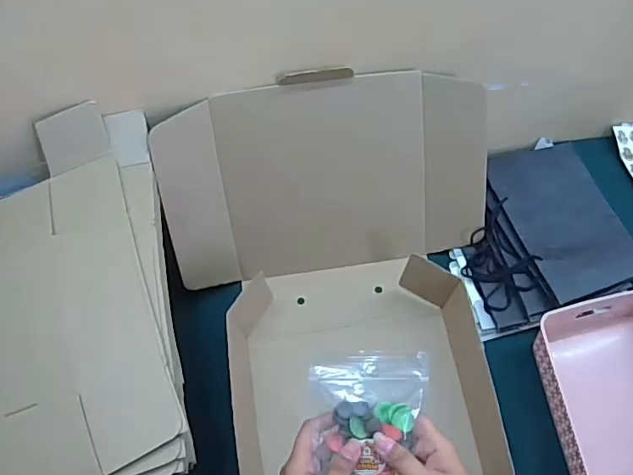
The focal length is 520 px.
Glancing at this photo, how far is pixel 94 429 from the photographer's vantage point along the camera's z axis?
1.503 feet

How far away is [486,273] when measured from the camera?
0.79 metres

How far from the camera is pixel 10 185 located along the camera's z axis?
693 millimetres

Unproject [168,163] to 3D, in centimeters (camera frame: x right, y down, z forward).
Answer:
(-20.4, -10.1, 69.0)

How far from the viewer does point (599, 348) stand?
2.337 feet

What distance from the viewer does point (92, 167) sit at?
0.64m

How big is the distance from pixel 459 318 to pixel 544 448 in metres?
0.24

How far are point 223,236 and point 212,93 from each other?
0.21 m

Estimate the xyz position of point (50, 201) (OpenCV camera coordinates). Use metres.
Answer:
(-0.347, -0.048, 0.613)

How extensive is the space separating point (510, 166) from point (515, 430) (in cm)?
46.3

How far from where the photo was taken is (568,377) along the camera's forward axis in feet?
2.26

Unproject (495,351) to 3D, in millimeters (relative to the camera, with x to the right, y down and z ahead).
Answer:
(270, 172, 740)

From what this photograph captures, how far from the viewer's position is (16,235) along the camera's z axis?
22.96 inches

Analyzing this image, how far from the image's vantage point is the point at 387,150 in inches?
29.93

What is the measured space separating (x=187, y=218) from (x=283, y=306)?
20.1cm

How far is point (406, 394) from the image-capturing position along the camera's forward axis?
0.42m
